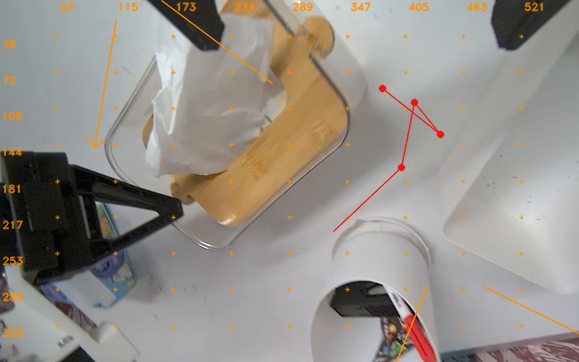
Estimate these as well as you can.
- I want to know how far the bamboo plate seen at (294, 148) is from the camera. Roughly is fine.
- 24 centimeters
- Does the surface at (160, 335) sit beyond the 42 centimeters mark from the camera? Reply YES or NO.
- YES
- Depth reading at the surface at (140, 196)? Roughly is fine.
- 26 centimeters
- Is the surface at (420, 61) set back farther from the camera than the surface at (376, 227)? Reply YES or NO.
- NO
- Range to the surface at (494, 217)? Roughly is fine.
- 28 centimeters
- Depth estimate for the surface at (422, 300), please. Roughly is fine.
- 25 centimeters
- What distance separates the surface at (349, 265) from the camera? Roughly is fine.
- 29 centimeters
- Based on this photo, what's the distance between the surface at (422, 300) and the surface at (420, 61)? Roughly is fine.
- 20 centimeters
